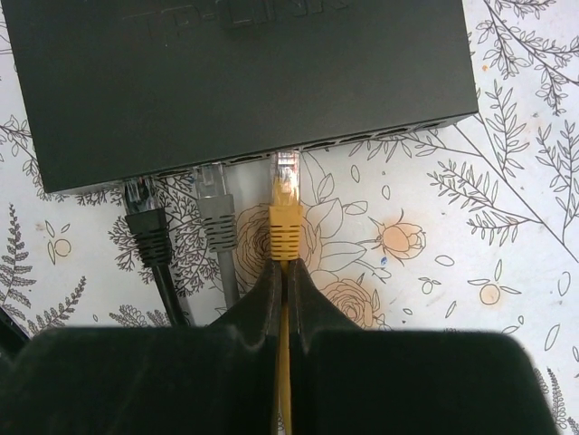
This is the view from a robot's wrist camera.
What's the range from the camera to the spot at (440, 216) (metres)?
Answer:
0.153 metres
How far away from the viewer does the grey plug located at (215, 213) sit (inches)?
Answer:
5.5 inches
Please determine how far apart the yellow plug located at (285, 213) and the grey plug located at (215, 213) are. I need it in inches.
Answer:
1.1 inches
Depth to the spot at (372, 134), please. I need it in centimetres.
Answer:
13.3 centimetres
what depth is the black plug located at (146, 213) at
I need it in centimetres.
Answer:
13.7 centimetres
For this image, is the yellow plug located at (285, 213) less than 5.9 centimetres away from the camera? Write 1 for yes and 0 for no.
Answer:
0
